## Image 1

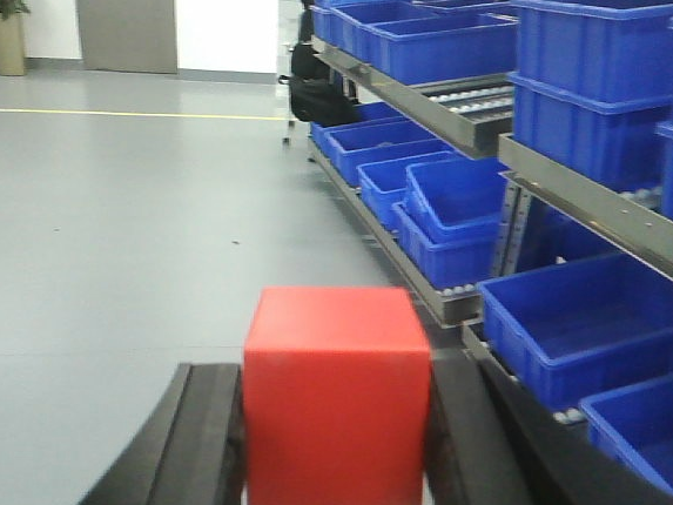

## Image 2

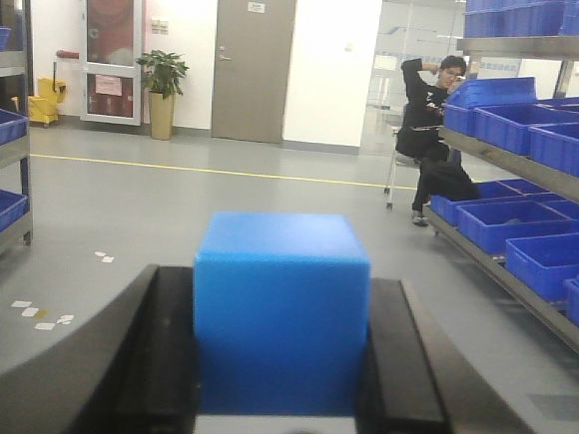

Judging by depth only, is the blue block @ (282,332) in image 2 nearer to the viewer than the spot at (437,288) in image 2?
yes
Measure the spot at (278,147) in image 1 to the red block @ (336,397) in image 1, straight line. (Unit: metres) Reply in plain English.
roughly 3.76 meters
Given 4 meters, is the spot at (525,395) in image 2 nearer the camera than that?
yes
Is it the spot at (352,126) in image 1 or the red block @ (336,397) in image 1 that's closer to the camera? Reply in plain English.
The red block @ (336,397) in image 1 is closer to the camera.
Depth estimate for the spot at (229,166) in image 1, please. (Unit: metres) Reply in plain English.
About 3.37 meters.
